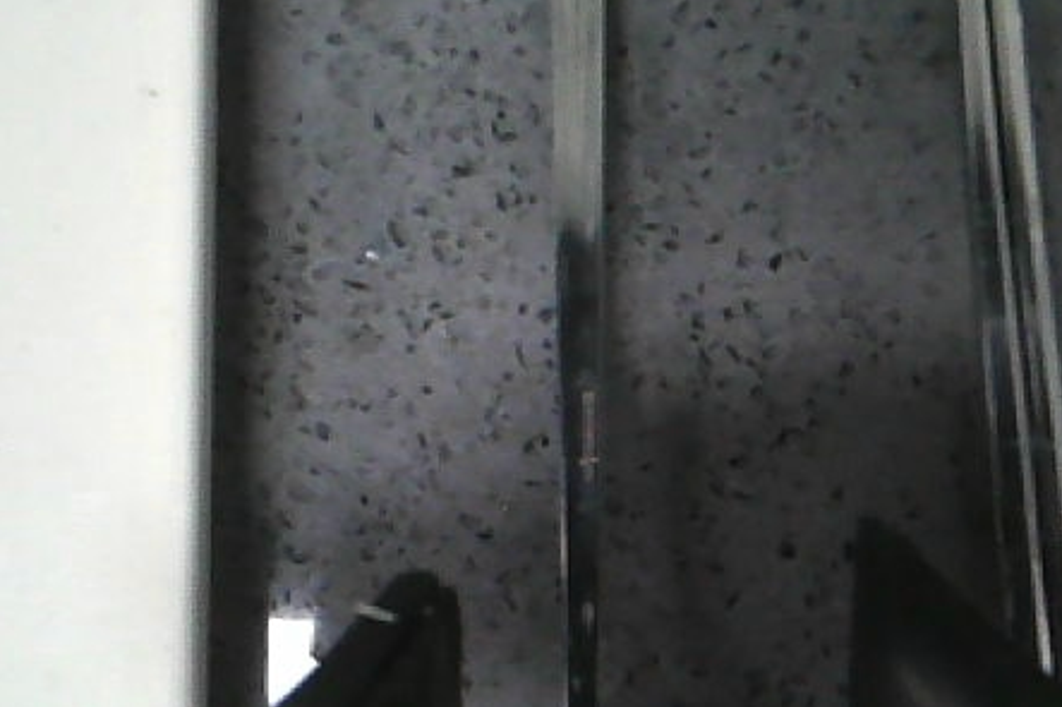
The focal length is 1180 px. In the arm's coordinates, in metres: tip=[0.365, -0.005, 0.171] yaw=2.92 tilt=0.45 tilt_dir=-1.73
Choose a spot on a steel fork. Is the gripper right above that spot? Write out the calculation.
Steel fork: at (578, 384)
Going straight down, the gripper lands at: (679, 586)
Offset right in the picture ≈ -0.014 m
Offset up in the picture ≈ 0.030 m
Picture right, in the arm's axes = (cos(yaw), sin(yaw)) = (cos(2.92), sin(2.92)) = (-0.976, 0.220)
Picture up, in the arm's axes = (-sin(yaw), cos(yaw)) = (-0.220, -0.976)
Move = offset right * picture right + offset up * picture up = -0.014 * (-0.976, 0.220) + 0.030 * (-0.220, -0.976) = (0.007, -0.032) m
Target = tip + move = (0.365, -0.005) + (0.007, -0.032) = (0.372, -0.037) m
Distance to move = sqrt(0.007^2 + (-0.032)^2) = 0.033 m
Lined up (within 0.02 m)? 0.033 >= 0.02, so no
